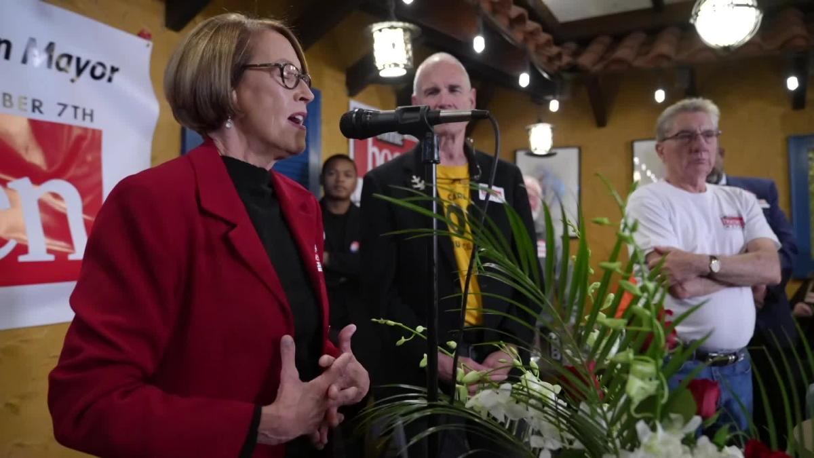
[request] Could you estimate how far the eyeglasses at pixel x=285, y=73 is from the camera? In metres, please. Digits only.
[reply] 1.25
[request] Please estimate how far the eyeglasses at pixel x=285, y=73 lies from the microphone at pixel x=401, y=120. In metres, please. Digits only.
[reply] 0.21
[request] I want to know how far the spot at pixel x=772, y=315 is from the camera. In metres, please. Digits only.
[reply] 2.16
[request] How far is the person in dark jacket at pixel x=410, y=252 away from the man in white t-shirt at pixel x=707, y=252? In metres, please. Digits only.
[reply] 0.76
